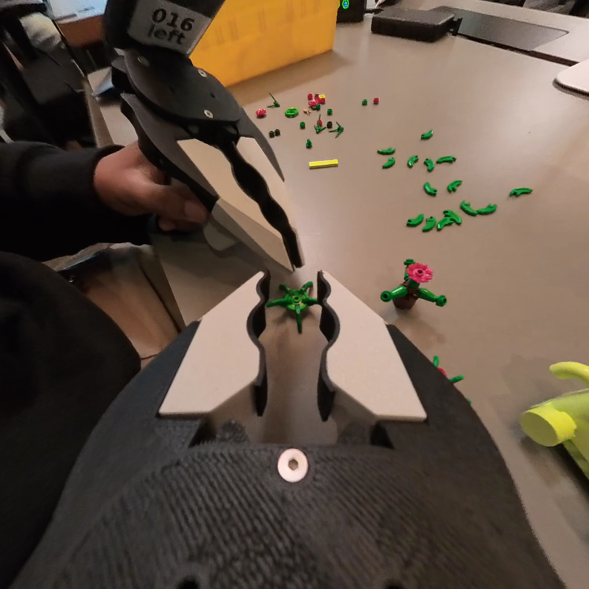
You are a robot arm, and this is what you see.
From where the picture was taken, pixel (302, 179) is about 10.7 in away.
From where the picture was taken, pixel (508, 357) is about 6.2 in away.
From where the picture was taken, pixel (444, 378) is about 2.8 in away.
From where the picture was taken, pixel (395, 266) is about 8.0 in away.
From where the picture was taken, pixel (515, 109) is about 11.7 in away.
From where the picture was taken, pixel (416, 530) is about 1.6 in away.
